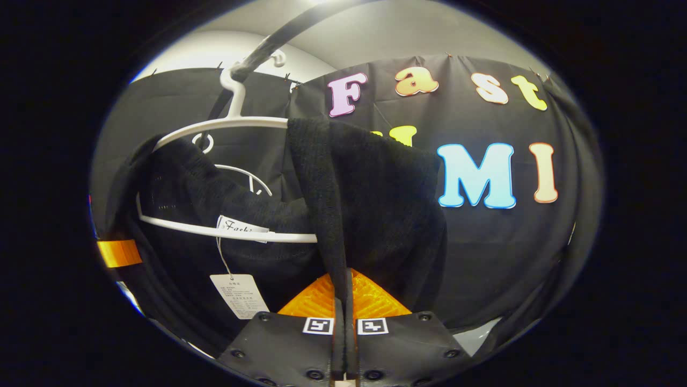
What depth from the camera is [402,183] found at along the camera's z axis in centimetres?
12.8

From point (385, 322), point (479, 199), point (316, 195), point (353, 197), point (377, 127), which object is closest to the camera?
point (385, 322)

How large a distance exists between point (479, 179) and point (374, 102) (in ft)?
2.21

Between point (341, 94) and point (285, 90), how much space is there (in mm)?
569

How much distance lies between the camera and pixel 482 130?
49.9 centimetres

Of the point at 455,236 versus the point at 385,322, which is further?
the point at 455,236

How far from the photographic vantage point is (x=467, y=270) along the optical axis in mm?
553

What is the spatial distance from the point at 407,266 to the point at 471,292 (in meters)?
0.80

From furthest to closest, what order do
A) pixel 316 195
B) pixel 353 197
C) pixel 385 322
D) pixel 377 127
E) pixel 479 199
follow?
pixel 377 127, pixel 479 199, pixel 353 197, pixel 316 195, pixel 385 322

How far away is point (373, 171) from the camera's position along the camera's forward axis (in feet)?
0.40

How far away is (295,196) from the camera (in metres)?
0.97

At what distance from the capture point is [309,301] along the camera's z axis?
0.09 metres

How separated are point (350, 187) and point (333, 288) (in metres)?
0.08

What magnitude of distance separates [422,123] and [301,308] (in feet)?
2.72

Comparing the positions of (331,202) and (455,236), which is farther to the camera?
(455,236)

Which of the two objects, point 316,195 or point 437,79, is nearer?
point 316,195

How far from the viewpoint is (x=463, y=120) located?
54.3 cm

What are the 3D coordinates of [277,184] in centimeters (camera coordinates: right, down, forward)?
(-42.0, -9.5, 101.5)

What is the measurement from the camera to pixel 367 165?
118 millimetres

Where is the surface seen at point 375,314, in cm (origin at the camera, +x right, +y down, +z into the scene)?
(1.7, 7.3, 7.4)

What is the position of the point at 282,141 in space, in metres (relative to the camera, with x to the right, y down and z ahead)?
(-0.417, -0.419, 1.033)

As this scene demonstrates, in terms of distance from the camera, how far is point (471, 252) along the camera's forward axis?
54.9 cm

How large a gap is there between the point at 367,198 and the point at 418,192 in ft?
0.14
